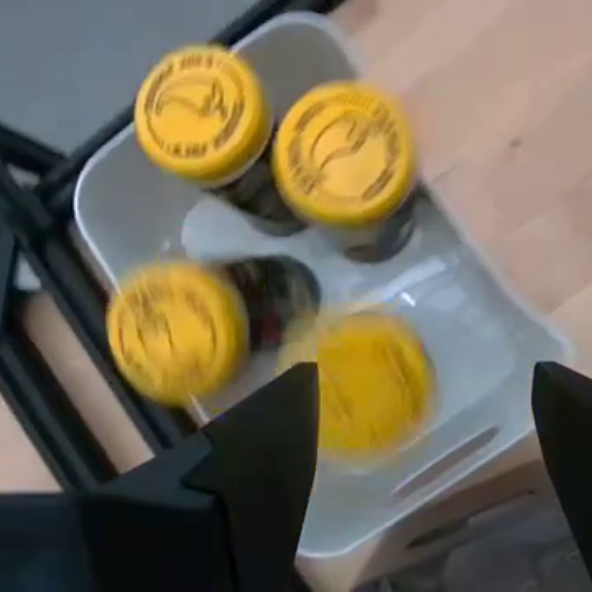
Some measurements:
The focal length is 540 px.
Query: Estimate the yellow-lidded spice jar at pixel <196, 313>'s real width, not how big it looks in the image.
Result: That'd be about 43 millimetres.
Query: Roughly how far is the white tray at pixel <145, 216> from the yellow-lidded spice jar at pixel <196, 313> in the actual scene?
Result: The distance is about 120 millimetres.
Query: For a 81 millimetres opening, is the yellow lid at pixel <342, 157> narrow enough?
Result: yes
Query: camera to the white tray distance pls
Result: I'd estimate 271 millimetres.
